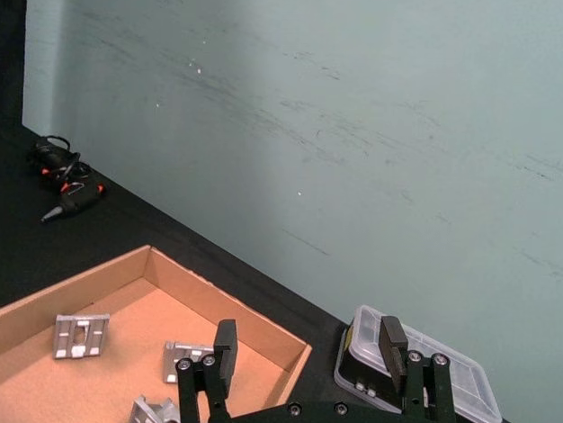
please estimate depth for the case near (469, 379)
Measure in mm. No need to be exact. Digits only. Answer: 372
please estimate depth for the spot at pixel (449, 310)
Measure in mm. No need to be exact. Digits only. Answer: 669
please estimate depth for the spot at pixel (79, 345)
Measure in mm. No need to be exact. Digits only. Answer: 271
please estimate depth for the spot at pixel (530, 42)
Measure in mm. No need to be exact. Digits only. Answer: 534
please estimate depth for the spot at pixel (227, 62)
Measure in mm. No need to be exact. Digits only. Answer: 738
